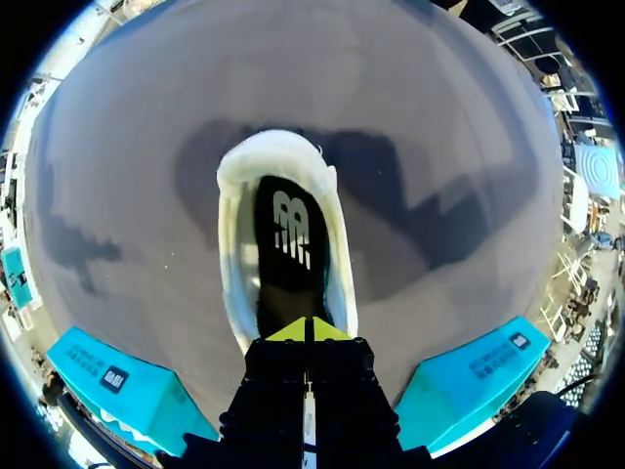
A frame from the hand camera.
<question>Pick the farther one: the point at x=180, y=150 or the point at x=150, y=295.</question>
<answer>the point at x=150, y=295</answer>
<question>i need the depth for the point at x=394, y=343
Round it.</question>
<answer>10 inches</answer>
<question>Is the camera closer to the point at x=365, y=122 than to the point at x=434, y=388?</question>
<answer>yes</answer>
<question>what's the real distance the point at x=150, y=295 to the point at x=434, y=388
Round it.</question>
<answer>17 inches</answer>
<question>How far is the point at x=452, y=89 away from the point at x=365, y=122? Round it.</question>
<answer>6 inches</answer>
<question>If you measured straight from the point at x=180, y=150 to the point at x=394, y=343 with a ruler, what would you get? Round it.</question>
<answer>14 inches</answer>
